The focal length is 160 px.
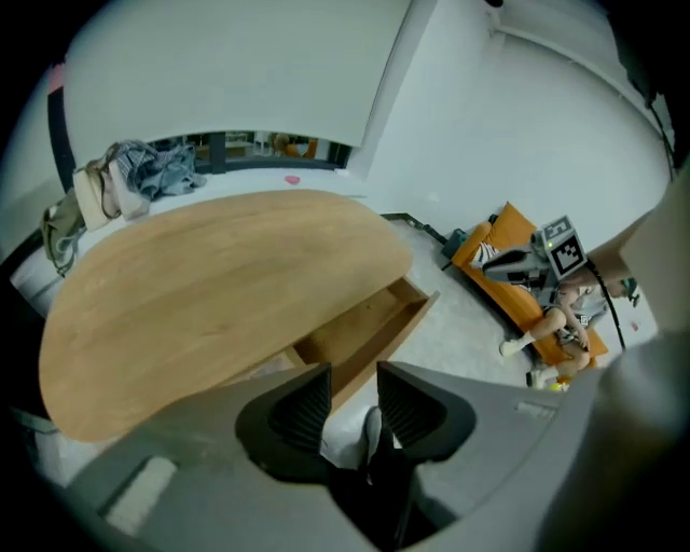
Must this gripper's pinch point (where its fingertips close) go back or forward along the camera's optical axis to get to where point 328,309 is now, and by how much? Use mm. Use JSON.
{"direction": "forward", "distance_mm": 133}

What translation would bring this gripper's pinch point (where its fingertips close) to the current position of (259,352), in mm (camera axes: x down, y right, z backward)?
(36, -116, -62)

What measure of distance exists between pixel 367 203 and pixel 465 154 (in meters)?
1.185

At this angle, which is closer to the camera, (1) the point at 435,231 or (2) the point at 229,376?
(2) the point at 229,376

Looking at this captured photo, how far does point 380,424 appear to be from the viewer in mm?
421

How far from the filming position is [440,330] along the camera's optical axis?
0.859 meters

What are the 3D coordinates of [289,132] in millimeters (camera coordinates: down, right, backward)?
(-800, -322, -680)

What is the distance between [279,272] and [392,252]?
279mm

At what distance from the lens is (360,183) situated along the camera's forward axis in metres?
1.108

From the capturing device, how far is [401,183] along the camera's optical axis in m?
1.361

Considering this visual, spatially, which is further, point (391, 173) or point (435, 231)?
point (435, 231)

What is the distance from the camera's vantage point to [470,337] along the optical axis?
882mm

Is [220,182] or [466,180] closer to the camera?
[220,182]

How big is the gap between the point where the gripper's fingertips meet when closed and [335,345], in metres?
0.214

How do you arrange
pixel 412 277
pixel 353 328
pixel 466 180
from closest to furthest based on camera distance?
pixel 353 328
pixel 412 277
pixel 466 180

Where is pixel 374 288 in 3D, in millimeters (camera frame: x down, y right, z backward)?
(19, 49, -301)

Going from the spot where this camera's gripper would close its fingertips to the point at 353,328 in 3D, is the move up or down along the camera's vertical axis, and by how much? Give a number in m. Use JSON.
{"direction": "down", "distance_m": 0.056}

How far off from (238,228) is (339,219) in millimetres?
266

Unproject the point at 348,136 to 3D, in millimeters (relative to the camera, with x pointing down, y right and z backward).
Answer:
(-937, 2, -870)

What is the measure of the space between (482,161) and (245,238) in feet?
6.604

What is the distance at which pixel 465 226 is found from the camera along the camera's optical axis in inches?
59.25

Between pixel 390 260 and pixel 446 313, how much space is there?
0.856m

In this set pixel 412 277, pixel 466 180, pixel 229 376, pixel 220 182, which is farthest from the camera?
pixel 466 180

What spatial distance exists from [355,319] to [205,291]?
291 millimetres

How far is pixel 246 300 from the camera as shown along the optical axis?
0.212m

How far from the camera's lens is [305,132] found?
0.725 m

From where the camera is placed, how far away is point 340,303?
256 millimetres
